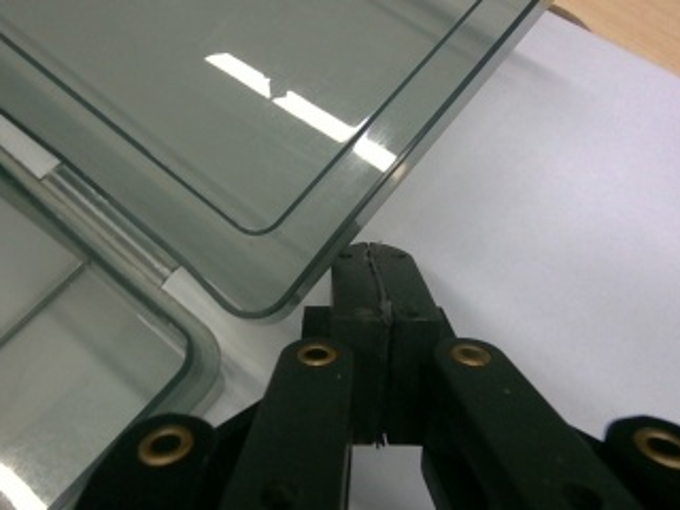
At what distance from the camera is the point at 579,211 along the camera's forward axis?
13.0cm

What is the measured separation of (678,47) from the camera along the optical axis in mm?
193

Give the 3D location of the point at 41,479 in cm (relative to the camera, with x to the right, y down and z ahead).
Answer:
(-6.2, 4.7, 9.4)

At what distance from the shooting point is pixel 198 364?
10.5 centimetres

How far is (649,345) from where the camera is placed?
117 mm

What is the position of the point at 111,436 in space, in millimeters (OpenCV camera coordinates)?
(-50, 40, 99)

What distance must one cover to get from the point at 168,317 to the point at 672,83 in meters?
0.165

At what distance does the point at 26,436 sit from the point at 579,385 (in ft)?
0.414

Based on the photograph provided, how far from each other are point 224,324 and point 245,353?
1.0 centimetres

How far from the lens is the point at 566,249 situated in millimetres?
125

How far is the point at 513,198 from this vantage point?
0.130 metres

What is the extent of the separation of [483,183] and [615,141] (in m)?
0.045

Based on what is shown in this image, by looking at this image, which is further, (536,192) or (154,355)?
(536,192)

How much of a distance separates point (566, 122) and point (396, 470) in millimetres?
111

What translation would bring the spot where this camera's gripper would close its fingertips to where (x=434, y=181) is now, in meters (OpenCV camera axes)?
(0.021, -0.027, 0.018)

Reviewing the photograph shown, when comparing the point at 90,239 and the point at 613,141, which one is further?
the point at 613,141

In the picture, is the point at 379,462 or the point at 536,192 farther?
the point at 536,192

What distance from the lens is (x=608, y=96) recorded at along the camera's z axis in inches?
5.71

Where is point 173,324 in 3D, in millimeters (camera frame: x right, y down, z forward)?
(-40, 16, 109)

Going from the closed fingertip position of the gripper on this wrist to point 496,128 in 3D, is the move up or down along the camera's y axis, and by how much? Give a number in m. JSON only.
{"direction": "up", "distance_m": 0.044}

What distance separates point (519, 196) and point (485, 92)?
3.7 centimetres

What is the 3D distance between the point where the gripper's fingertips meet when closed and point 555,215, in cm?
5.9

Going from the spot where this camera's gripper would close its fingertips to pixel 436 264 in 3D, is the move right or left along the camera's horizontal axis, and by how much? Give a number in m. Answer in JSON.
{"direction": "right", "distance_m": 0.019}

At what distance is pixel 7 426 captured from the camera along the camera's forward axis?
0.097 metres

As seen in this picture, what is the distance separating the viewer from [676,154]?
13.9 cm
